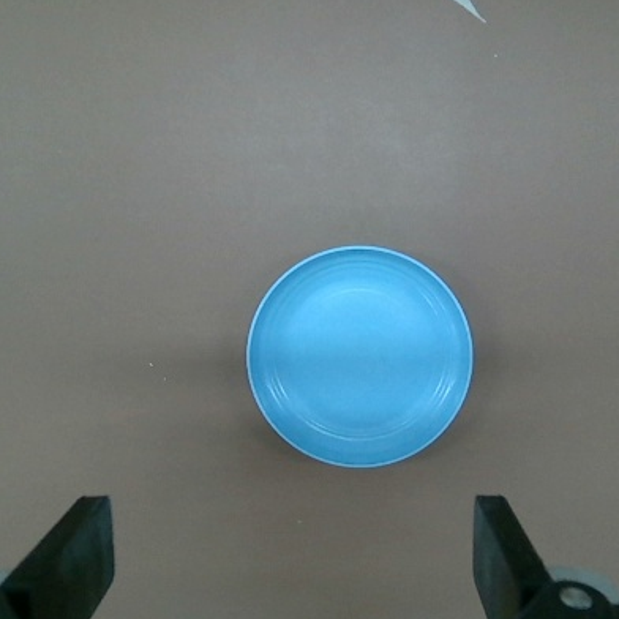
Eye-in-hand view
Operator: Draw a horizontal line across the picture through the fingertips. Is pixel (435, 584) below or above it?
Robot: Below.
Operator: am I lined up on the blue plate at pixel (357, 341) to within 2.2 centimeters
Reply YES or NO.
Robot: NO.
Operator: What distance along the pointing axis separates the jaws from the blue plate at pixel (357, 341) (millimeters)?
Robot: 388
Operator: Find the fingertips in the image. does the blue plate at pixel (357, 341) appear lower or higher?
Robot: Higher.
